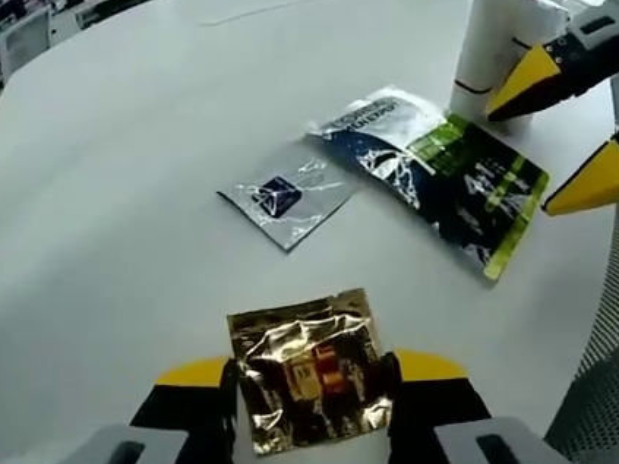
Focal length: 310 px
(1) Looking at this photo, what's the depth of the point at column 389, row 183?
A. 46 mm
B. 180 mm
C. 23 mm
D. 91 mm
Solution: B
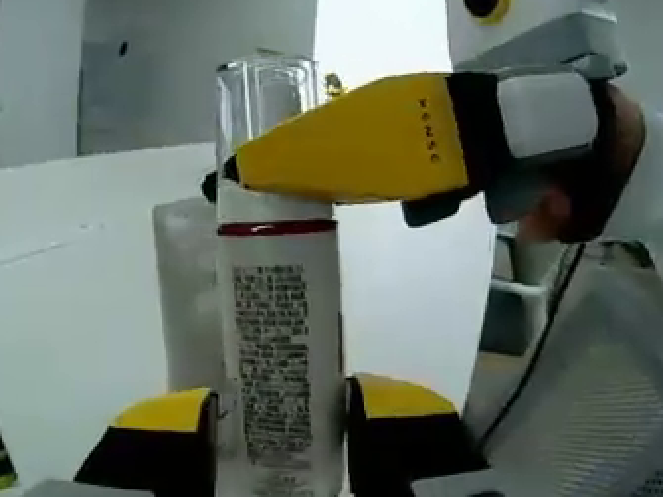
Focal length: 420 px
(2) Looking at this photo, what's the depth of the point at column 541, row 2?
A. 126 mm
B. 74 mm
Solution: A
